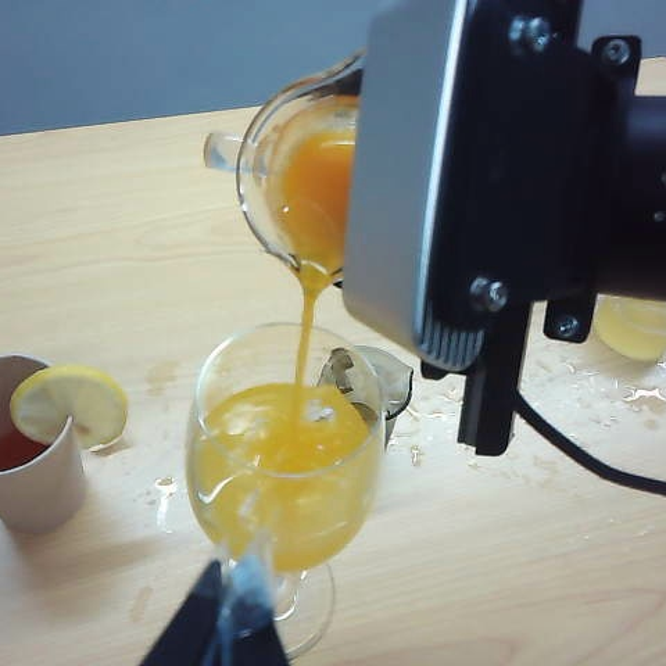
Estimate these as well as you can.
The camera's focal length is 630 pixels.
In gripper-forward terms, how far away is the cup near (38, 493) from the tips? (in inches)
roughly 7.4 in
Relative to my fingertips, how far to the side is the cup near (38, 493)? (in inches)
5.0 in left
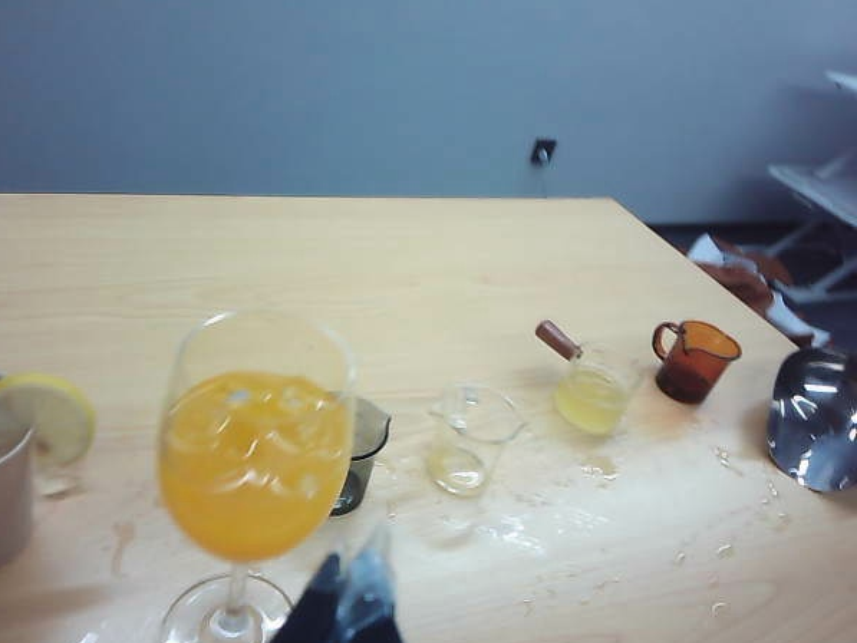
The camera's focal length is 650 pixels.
In gripper-forward terms, how far away is the lemon slice near (45, 404) from the tips? (in inches)
roughly 7.8 in
Relative to my fingertips, how far to the side is the lemon slice near (45, 404)? (in inches)
6.9 in left
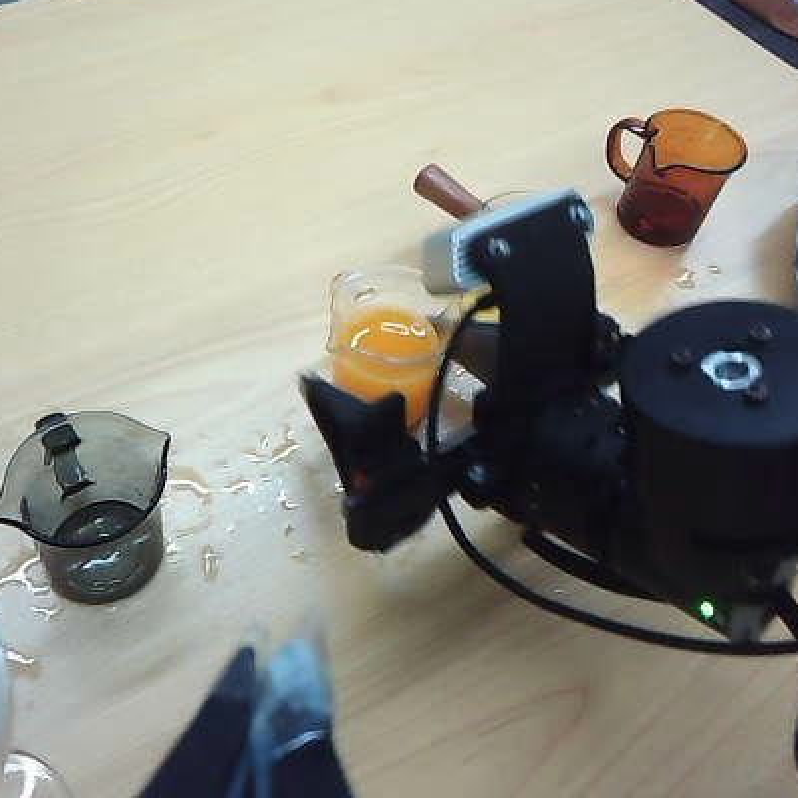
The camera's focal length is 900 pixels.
In gripper-forward terms, how far away is the handle near (435, 183) from the tips? (in inches)
roughly 16.1 in
Relative to my fingertips, how far to the side is the handle near (435, 183)? (in inches)
2.0 in right
